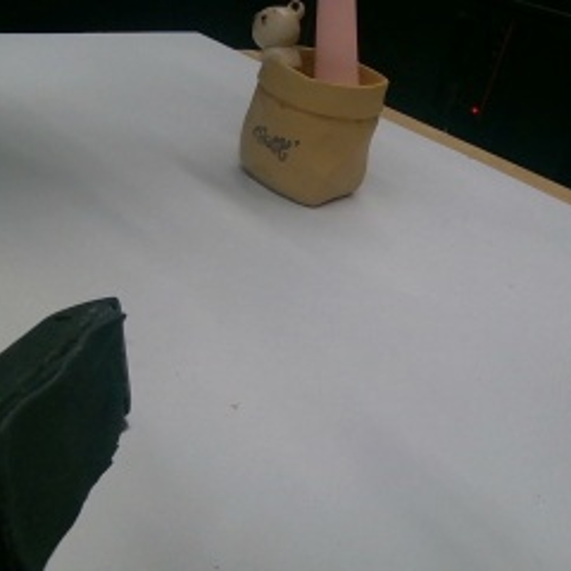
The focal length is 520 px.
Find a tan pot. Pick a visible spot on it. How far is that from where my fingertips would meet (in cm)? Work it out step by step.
Where the fingertips would meet: at (351, 315), depth ≈ 11.2 cm
Tan pot: at (310, 124), depth ≈ 29.6 cm
Ahead = object depth - fingertip depth = 29.6 - 11.2 = 18.4 cm
Right of the fingertips ≈ -0.9 cm
Down from the fingertips ≈ -9.8 cm
Total distance = √(ahead² + right² + down²) = √(18.4² + (-0.9)² + (-9.8)²) = 20.9 cm
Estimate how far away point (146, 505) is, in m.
0.15
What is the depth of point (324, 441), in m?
0.18
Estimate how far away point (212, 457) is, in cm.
17.1
